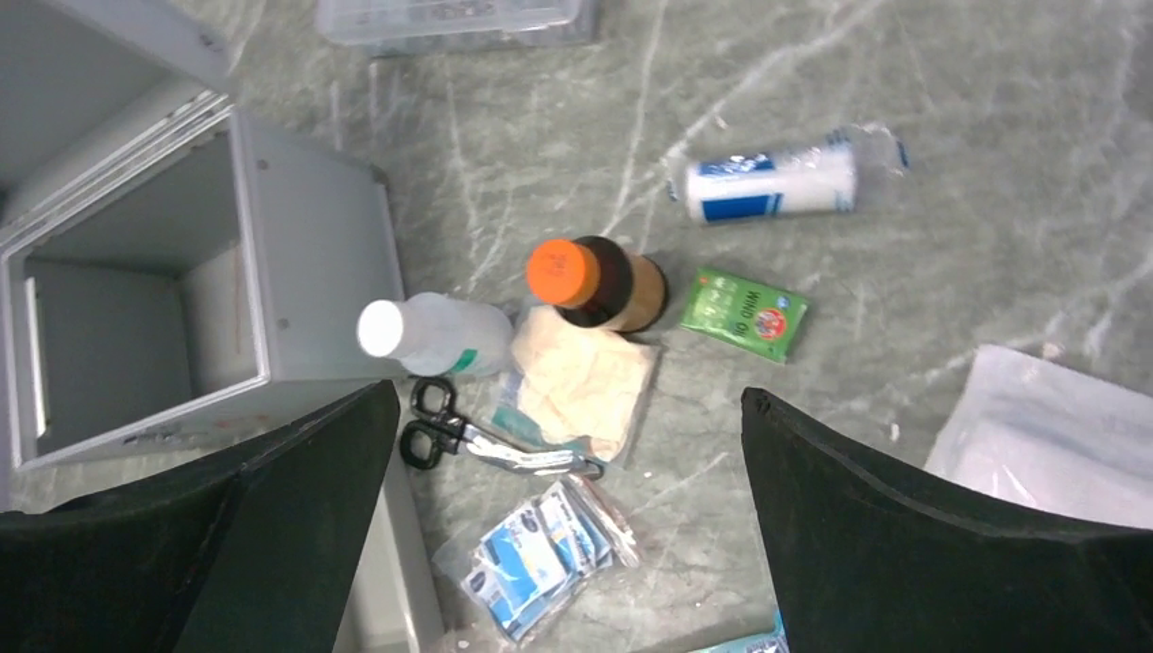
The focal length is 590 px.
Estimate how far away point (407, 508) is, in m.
0.386
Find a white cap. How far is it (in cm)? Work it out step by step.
Location: (382, 316)
Edges: (380, 301), (380, 357)
Size in the image = 357 - 301 = 56 px
Real size ~ 2.8 cm
Distance from the camera = focal length * real size / size in the image = 590 * 2.8 / 56 = 29.5 cm
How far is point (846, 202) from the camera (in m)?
0.282
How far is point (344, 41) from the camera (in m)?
0.407
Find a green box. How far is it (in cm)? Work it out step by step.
Location: (743, 312)
Edges: (690, 296), (797, 331)
Size in the image = sqrt((797 - 690)**2 + (331 - 296)**2) = 113 px
Real size ~ 5.6 cm
Distance from the camera = focal length * real size / size in the image = 590 * 5.6 / 113 = 29.2 cm
